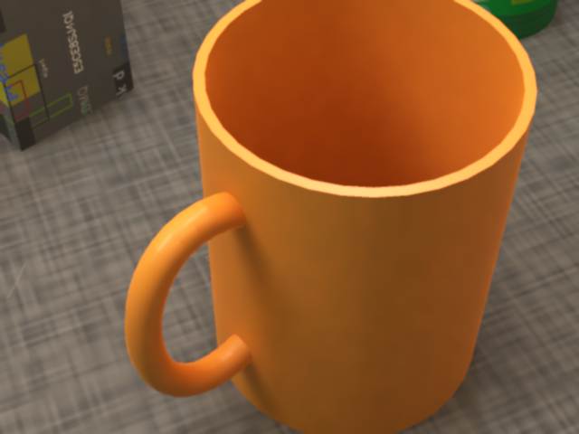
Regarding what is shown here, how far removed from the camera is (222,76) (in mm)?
279

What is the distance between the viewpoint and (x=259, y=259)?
0.260 metres

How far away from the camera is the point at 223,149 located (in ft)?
0.794

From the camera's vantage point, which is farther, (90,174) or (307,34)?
(90,174)

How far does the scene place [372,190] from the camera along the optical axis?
0.753 ft

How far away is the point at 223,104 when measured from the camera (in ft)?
0.941

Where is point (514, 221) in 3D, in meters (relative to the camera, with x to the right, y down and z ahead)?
(0.086, 0.002, 0.376)

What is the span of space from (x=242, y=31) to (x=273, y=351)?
0.094 metres

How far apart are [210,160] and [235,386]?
10.1cm

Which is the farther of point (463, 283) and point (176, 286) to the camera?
point (176, 286)

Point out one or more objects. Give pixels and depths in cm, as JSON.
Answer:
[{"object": "mug", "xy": [335, 259], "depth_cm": 24.6}]

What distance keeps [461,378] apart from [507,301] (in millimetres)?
40

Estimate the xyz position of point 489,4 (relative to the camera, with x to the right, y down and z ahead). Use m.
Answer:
(0.089, -0.094, 0.433)

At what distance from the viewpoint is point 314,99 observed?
318 millimetres

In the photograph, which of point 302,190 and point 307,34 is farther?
point 307,34

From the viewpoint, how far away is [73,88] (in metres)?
0.400

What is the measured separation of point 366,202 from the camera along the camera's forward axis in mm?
230

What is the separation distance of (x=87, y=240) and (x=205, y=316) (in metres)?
0.059
